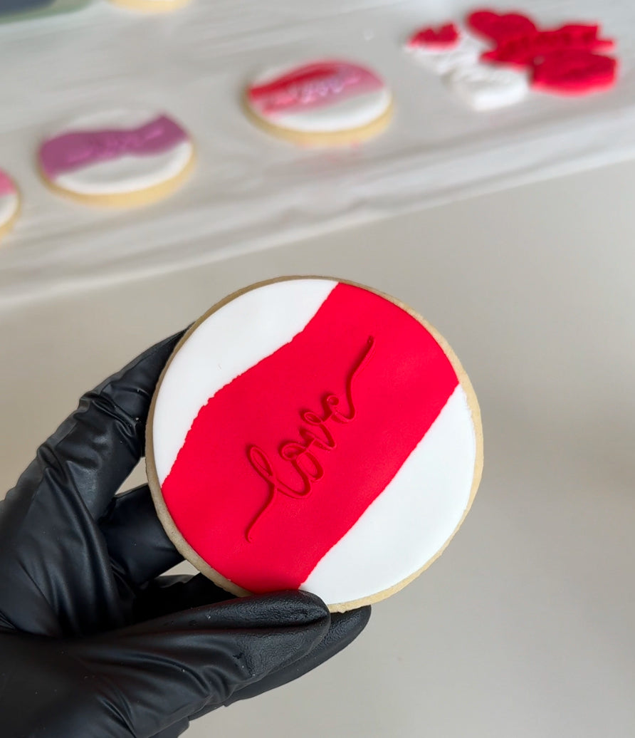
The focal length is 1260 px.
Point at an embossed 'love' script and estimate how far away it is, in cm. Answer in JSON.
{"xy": [305, 449], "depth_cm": 28.1}
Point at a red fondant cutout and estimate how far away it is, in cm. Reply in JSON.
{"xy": [272, 419], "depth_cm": 28.3}
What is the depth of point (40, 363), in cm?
37.0
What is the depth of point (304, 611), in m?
0.27
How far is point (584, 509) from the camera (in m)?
0.34
